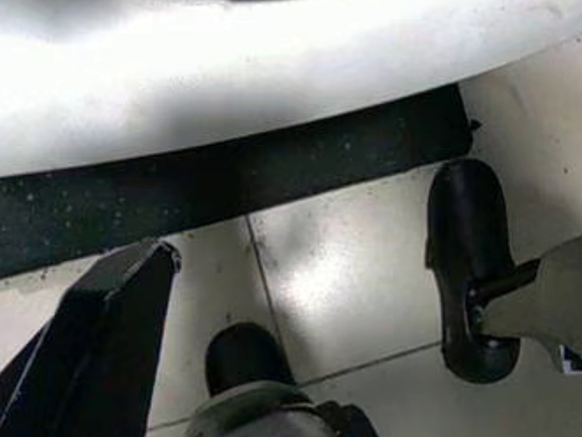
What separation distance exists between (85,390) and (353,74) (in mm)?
190

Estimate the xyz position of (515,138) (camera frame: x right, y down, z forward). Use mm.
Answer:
(208, -75, 658)

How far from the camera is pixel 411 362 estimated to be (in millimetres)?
654

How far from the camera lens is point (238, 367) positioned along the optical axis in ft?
1.98

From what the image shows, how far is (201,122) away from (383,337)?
437mm

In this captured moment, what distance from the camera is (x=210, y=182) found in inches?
25.28

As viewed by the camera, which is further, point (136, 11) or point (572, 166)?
point (572, 166)

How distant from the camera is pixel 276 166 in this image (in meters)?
0.65

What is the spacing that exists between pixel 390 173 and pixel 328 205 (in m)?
0.06

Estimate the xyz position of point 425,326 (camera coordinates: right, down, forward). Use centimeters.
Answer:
(12.1, 9.7, 65.0)

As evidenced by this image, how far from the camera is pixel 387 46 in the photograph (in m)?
0.25

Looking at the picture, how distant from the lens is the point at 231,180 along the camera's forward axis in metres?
0.64

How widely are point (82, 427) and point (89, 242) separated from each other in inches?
22.72

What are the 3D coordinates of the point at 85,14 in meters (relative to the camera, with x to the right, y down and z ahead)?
(-0.066, -0.066, 0.233)

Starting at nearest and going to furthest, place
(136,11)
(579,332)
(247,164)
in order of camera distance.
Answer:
(136,11), (579,332), (247,164)

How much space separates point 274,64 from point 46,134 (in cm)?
7.9

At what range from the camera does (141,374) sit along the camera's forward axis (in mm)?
100

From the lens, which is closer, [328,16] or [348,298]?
[328,16]

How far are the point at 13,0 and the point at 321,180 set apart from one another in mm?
436

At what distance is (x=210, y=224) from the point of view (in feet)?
2.12

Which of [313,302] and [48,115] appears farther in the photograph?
[313,302]

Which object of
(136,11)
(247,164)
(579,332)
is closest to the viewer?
(136,11)

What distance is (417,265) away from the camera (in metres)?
0.65
